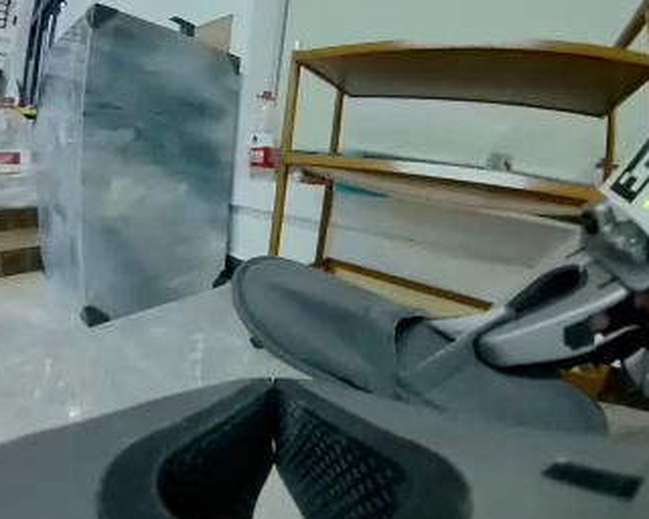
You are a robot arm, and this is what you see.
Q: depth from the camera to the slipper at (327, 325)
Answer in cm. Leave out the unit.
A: 22
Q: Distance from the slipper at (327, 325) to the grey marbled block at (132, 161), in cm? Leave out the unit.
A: 70
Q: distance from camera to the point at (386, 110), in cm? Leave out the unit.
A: 90
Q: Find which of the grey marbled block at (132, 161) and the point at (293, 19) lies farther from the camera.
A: point at (293, 19)
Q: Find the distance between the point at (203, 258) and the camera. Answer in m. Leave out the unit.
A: 0.96
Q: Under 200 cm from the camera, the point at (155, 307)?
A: Yes
